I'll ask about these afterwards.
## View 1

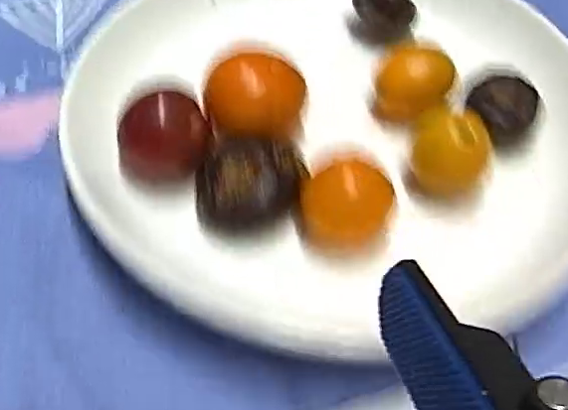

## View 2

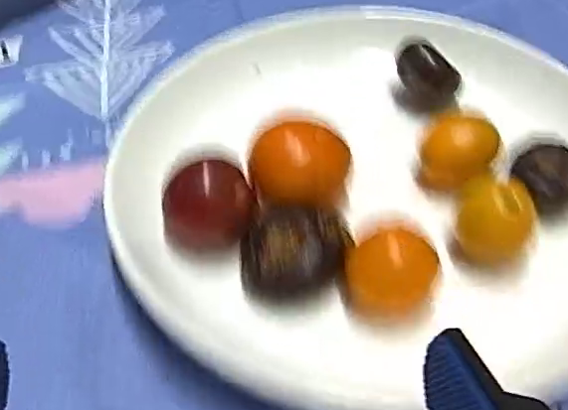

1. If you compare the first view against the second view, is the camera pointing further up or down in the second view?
Up.
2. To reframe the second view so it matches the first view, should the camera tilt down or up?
Down.
